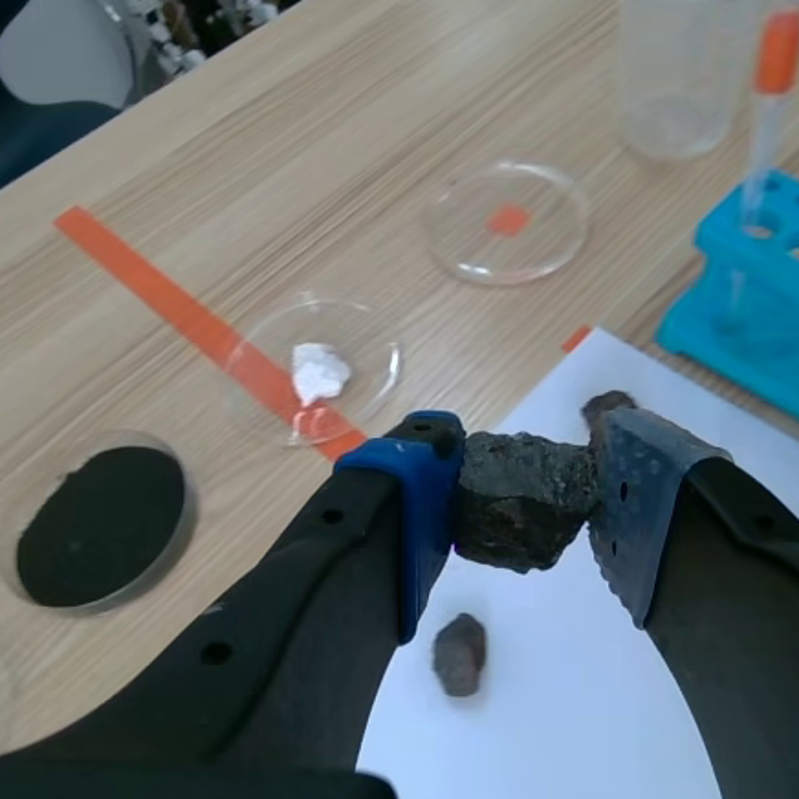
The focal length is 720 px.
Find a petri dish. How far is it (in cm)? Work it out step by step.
Location: (506, 224)
Endpoints: (424, 223), (587, 223)
Size in the image = 587 - 424 = 163 px
Real size ≈ 9.1 cm
Depth = focal length * real size / size in the image = 720 * 9.1 / 163 = 40.2 cm
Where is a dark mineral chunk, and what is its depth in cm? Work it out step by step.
Location: (459, 649)
Endpoints: (459, 614), (459, 697)
Size in the image = 697 - 614 = 83 px
Real size ≈ 2.9 cm
Depth = focal length * real size / size in the image = 720 * 2.9 / 83 = 25.2 cm
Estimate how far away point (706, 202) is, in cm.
39.3
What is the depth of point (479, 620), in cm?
28.3
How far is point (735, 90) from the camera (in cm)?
38.9
